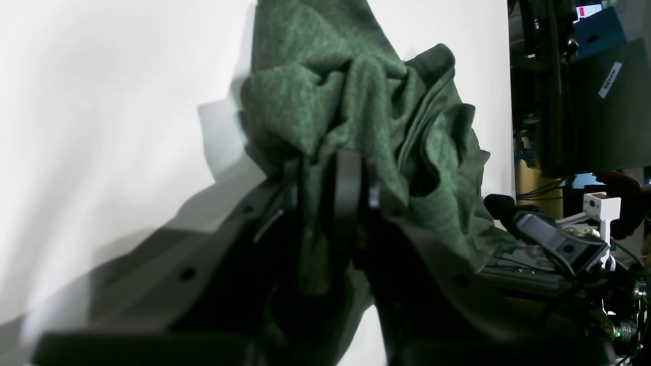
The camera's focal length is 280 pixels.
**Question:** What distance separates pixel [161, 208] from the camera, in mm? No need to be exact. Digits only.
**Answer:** 105

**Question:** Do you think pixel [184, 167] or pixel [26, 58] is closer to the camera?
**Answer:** pixel [26, 58]

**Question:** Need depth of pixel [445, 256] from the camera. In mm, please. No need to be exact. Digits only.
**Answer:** 72

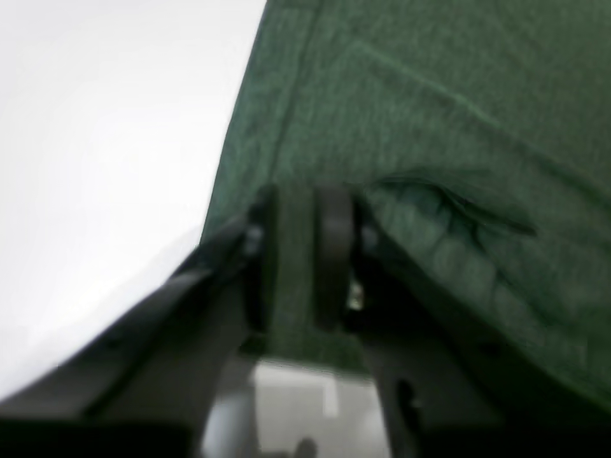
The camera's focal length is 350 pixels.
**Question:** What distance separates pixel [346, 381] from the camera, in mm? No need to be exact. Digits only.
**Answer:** 144

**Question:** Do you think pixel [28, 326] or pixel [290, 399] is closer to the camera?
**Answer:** pixel [28, 326]

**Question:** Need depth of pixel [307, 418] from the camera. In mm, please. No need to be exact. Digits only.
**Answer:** 138

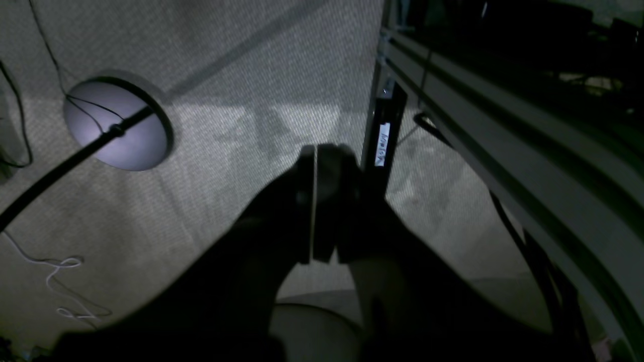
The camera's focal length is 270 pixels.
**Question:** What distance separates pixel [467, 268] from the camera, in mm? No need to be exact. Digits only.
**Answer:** 846

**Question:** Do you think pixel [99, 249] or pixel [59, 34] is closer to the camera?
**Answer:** pixel [59, 34]

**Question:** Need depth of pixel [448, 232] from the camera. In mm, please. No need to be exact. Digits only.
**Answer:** 773

